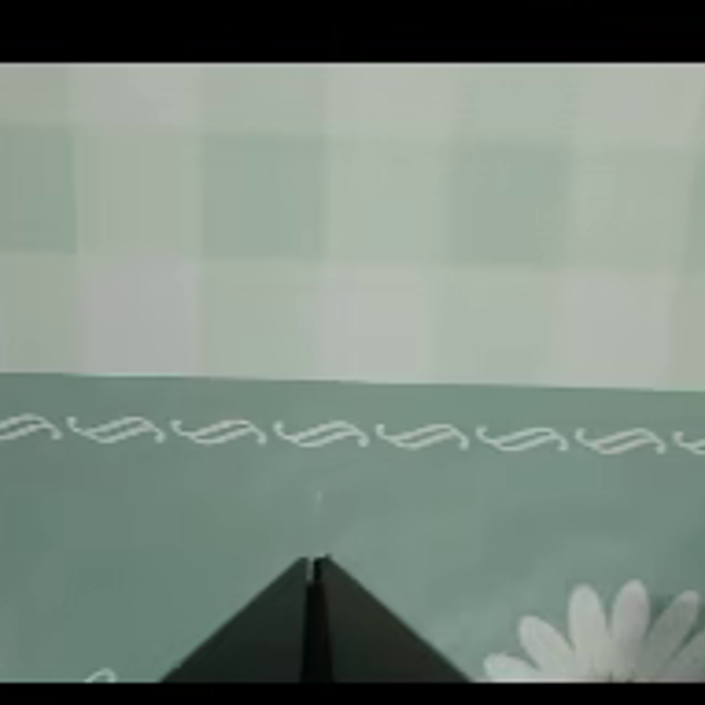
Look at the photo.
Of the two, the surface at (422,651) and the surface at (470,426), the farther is the surface at (470,426).
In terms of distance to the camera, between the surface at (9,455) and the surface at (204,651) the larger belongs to the surface at (9,455).
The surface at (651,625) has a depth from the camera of 12.9 inches.
